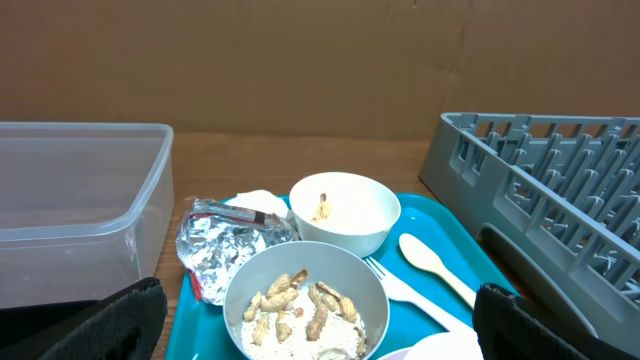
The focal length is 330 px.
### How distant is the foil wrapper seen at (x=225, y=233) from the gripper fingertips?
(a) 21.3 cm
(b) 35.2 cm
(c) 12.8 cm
a

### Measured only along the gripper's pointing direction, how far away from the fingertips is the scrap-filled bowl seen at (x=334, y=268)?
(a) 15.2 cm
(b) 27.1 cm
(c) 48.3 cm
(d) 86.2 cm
a

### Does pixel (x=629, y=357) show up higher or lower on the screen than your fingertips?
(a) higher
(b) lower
b

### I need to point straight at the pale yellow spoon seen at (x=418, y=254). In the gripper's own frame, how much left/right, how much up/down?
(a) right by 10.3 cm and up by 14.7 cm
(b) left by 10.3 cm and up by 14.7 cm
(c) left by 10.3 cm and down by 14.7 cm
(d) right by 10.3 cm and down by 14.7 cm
d

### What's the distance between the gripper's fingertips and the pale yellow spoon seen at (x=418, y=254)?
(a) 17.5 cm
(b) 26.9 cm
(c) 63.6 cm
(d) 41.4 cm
b

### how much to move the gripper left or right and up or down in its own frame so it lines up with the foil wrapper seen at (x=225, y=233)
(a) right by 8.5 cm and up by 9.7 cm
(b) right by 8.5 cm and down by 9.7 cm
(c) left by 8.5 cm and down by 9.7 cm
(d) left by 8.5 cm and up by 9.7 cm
c

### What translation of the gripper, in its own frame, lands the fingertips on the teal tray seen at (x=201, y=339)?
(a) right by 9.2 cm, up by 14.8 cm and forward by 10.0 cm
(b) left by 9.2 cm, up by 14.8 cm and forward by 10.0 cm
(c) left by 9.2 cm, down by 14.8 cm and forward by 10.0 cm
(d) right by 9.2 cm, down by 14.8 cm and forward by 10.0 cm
c

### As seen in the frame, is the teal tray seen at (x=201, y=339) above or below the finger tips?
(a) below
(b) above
a

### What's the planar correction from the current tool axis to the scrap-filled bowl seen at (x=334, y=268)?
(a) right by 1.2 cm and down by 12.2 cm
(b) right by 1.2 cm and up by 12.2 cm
a

